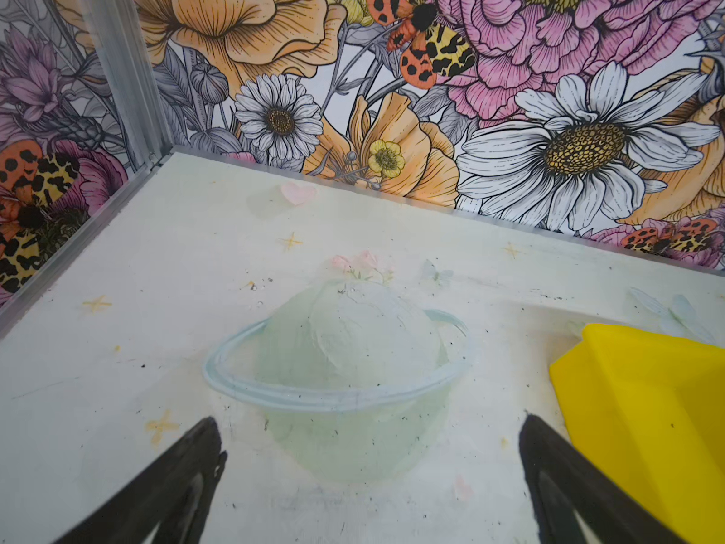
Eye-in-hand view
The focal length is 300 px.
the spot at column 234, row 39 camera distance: 0.392 meters.
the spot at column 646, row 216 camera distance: 0.500 meters.
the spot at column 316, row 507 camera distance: 0.236 meters.
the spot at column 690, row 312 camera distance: 0.450 meters.
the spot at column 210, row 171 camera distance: 0.452 meters.
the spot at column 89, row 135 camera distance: 0.393 meters.
